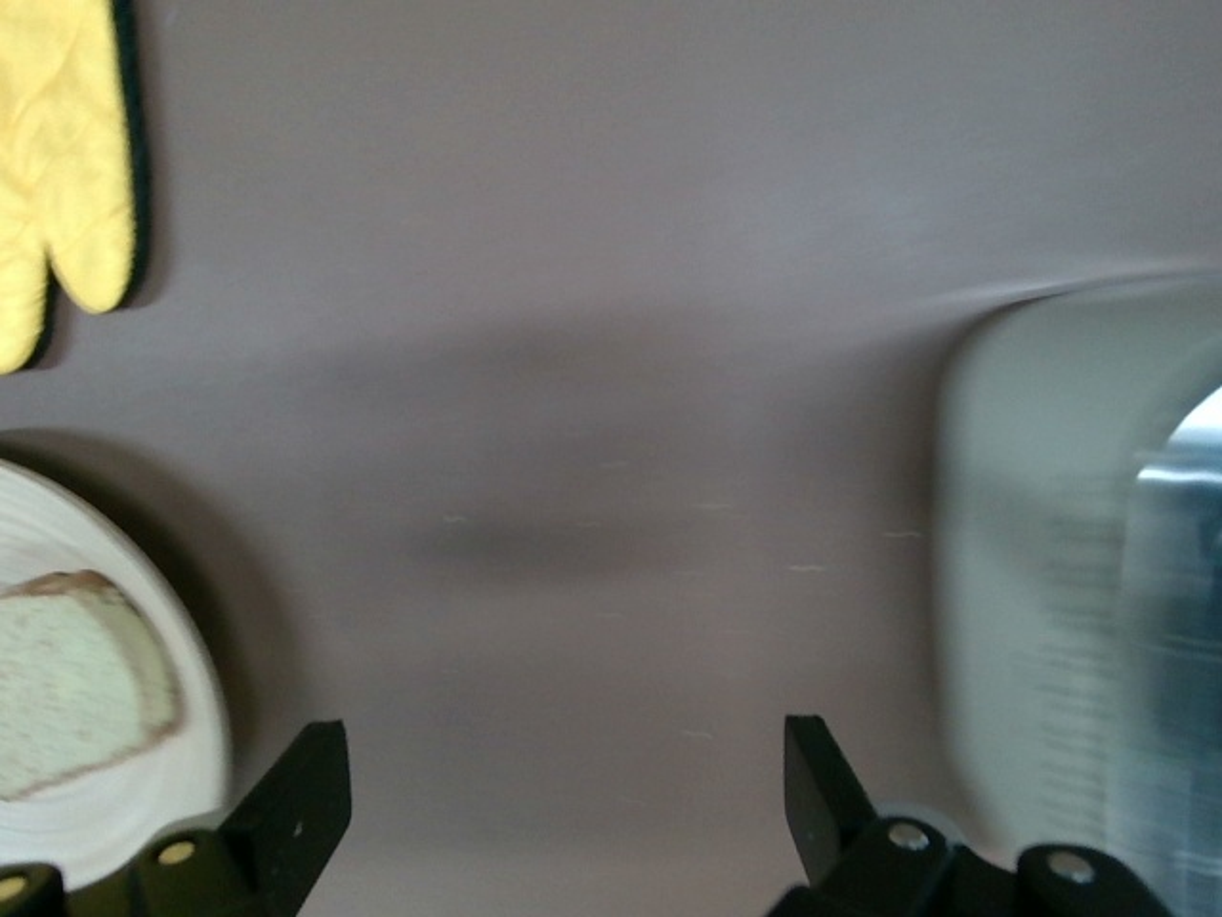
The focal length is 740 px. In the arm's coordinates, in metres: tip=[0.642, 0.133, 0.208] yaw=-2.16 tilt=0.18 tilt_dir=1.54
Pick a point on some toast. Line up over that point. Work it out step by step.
Toast: at (79, 679)
Where the gripper would land: (654, 490)
Offset right in the picture ≈ -0.319 m
Offset up in the picture ≈ -0.109 m
Picture right, in the arm's axes = (cos(yaw), sin(yaw)) = (cos(-2.16), sin(-2.16)) = (-0.556, -0.831)
Picture up, in the arm's axes = (-sin(yaw), cos(yaw)) = (0.831, -0.556)
Move = offset right × picture right + offset up × picture up = -0.319 × (-0.556, -0.831) + (-0.109) × (0.831, -0.556) = (0.087, 0.326) m
Target = tip + move = (0.642, 0.133) + (0.087, 0.326) = (0.729, 0.459) m
Distance to move = √(0.087² + 0.326²) = 0.337 m
Lined up already (within 0.02 m)? 0.337 ≥ 0.02, so no
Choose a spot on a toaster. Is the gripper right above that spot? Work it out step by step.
Toaster: at (1079, 574)
Where the gripper would land: (654, 490)
Offset right in the picture ≈ 0.134 m
Offset up in the picture ≈ 0.017 m, after correcting for the viewing angle (in raw pixels, the point is below the landing spot)
Picture right, in the arm's axes = (cos(yaw), sin(yaw)) = (cos(-2.16), sin(-2.16)) = (-0.556, -0.831)
Picture up, in the arm's axes = (-sin(yaw), cos(yaw)) = (0.831, -0.556)
Move = offset right × picture right + offset up × picture up = 0.134 × (-0.556, -0.831) + 0.017 × (0.831, -0.556) = (-0.060, -0.121) m
Target = tip + move = (0.642, 0.133) + (-0.060, -0.121) = (0.582, 0.012) m
Distance to move = √((-0.060)² + (-0.121)²) = 0.135 m
Lined up (within 0.02 m)? 0.135 ≥ 0.02, so no
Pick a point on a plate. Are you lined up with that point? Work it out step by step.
Plate: at (134, 801)
Where the gripper would land: (654, 490)
Offset right in the picture ≈ -0.302 m
Offset up in the picture ≈ -0.187 m
Picture right, in the arm's axes = (cos(yaw), sin(yaw)) = (cos(-2.16), sin(-2.16)) = (-0.556, -0.831)
Picture up, in the arm's axes = (-sin(yaw), cos(yaw)) = (0.831, -0.556)
Move = offset right × picture right + offset up × picture up = -0.302 × (-0.556, -0.831) + (-0.187) × (0.831, -0.556) = (0.013, 0.355) m
Target = tip + move = (0.642, 0.133) + (0.013, 0.355) = (0.655, 0.488) m
Distance to move = √(0.013² + 0.355²) = 0.355 m
Lined up (within 0.02 m)? 0.355 ≥ 0.02, so no
